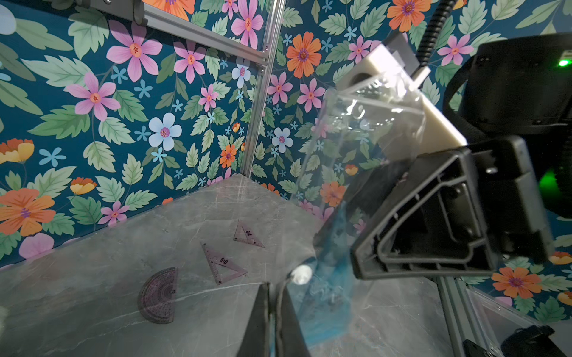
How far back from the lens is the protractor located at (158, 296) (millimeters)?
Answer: Approx. 348 mm.
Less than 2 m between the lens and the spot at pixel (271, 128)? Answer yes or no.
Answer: Yes.
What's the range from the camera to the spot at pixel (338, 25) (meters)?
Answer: Approx. 0.58 m.
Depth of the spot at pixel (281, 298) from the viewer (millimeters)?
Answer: Approx. 80 mm.
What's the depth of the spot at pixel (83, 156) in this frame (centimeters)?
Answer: Approx. 37 cm.
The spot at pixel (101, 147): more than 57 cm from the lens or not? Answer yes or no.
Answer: No.
